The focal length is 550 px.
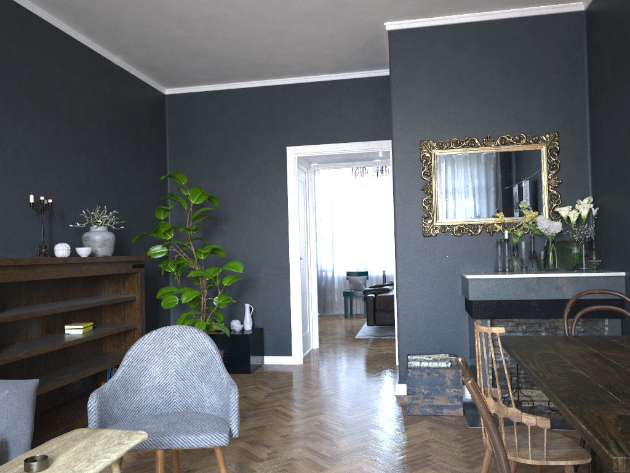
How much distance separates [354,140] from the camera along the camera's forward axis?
5636 mm

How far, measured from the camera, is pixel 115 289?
4.59 meters

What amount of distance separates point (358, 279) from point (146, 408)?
746 centimetres

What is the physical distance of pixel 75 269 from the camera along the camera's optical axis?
12.0ft

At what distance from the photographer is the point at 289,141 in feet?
18.9

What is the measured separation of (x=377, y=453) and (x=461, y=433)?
0.63 meters

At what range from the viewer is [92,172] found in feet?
15.1

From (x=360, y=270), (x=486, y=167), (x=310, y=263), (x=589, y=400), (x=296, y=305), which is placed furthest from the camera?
(x=360, y=270)

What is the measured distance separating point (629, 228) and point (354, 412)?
2197 millimetres

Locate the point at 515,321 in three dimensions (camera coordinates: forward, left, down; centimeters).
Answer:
(420, -155, 58)

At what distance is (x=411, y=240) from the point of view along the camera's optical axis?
4396 millimetres

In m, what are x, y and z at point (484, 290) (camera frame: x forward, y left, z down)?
(3.71, -1.15, 0.31)

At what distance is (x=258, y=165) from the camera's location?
5.82 m

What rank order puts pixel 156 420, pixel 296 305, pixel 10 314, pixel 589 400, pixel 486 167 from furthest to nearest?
pixel 296 305
pixel 486 167
pixel 10 314
pixel 156 420
pixel 589 400

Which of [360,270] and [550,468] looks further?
[360,270]

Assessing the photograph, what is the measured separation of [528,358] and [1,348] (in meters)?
3.05

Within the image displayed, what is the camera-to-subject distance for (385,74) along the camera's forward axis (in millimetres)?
5574

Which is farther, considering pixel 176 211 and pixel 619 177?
pixel 176 211

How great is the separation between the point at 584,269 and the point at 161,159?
167 inches

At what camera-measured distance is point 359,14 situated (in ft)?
13.9

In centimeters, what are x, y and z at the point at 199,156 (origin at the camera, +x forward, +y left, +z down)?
(594, 126, -96)

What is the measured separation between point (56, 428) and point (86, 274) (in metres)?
1.01
